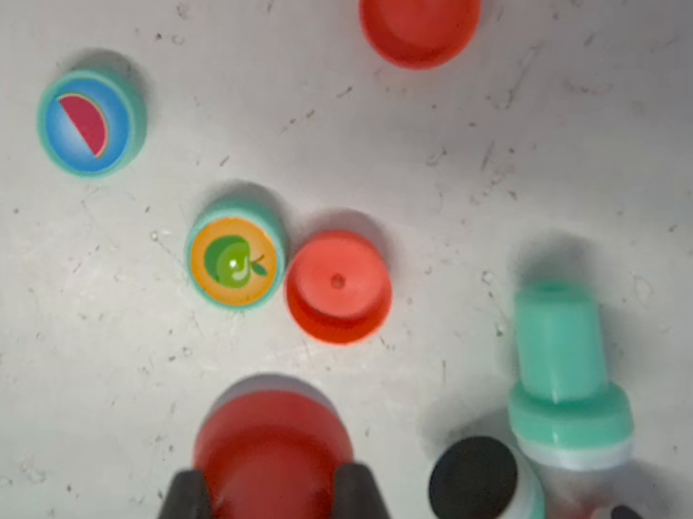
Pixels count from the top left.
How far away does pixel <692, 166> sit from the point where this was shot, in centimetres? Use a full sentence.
Pixel <692, 166> has a depth from the camera of 15.9 cm.
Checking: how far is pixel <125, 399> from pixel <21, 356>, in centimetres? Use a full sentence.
A straight line from pixel <125, 399> to pixel <21, 356> would be 3.2 cm long.
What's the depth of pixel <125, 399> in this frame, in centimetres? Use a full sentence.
The distance between the lens and pixel <125, 399> is 18.3 cm.
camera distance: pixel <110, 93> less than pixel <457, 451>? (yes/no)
Yes
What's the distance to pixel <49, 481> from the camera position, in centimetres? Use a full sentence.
Along the camera's viewing axis, pixel <49, 481> is 19.3 cm out.
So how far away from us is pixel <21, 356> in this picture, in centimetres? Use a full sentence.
The photo places pixel <21, 356> at a depth of 17.9 cm.
